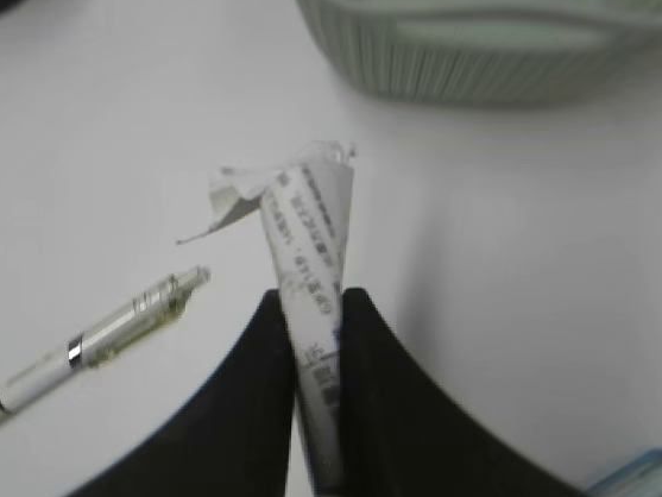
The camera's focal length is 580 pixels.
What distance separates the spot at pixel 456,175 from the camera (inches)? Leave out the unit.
9.7
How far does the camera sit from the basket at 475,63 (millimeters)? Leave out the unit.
186
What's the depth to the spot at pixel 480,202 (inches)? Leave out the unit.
9.6
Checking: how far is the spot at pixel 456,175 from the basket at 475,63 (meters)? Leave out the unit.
0.067
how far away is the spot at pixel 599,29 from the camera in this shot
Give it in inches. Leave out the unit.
6.4
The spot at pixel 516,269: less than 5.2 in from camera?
No.
